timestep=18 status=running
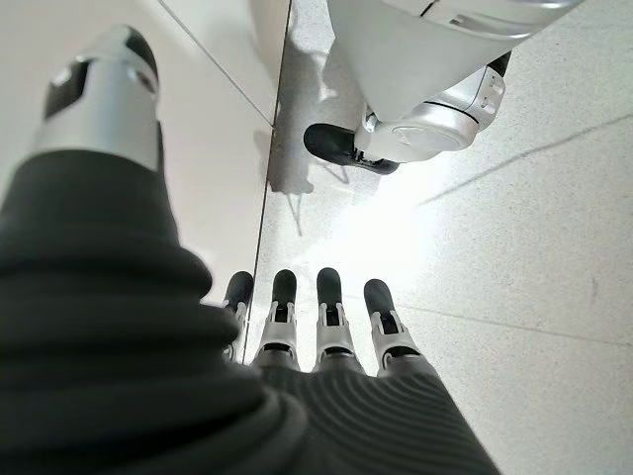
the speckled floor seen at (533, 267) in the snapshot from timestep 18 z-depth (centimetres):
61
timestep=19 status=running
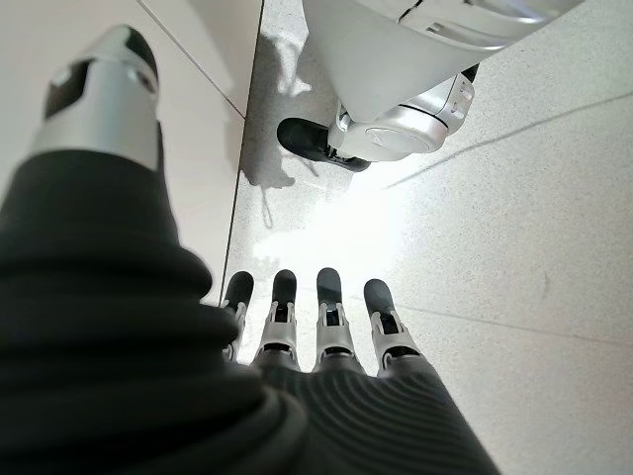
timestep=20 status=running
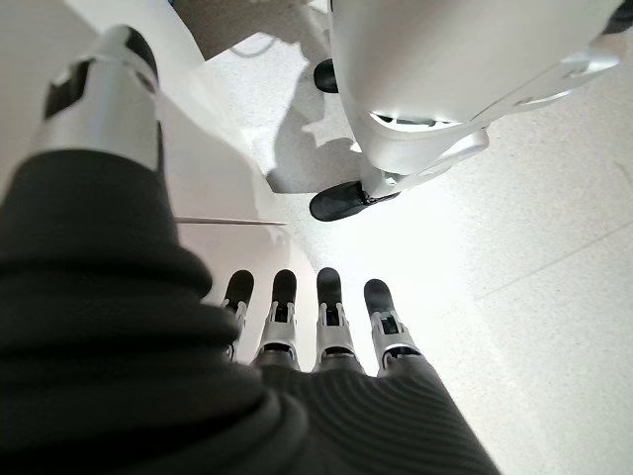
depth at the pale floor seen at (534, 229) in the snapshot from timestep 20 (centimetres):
63
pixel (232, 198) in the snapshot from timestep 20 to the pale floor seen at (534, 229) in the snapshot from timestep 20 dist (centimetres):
63
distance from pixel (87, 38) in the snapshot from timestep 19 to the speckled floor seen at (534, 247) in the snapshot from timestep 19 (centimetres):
77
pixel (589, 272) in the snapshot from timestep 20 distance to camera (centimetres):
62
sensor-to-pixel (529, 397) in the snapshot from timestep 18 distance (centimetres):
63
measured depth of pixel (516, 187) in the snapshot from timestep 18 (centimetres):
61
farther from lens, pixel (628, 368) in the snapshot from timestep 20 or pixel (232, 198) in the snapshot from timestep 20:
pixel (628, 368) in the snapshot from timestep 20
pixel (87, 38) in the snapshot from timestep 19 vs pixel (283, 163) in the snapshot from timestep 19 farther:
pixel (283, 163) in the snapshot from timestep 19
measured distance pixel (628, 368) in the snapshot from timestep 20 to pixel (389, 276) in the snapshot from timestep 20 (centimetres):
49
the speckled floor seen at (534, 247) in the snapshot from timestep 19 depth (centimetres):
64
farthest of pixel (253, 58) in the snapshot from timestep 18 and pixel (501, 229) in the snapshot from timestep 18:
pixel (501, 229) in the snapshot from timestep 18
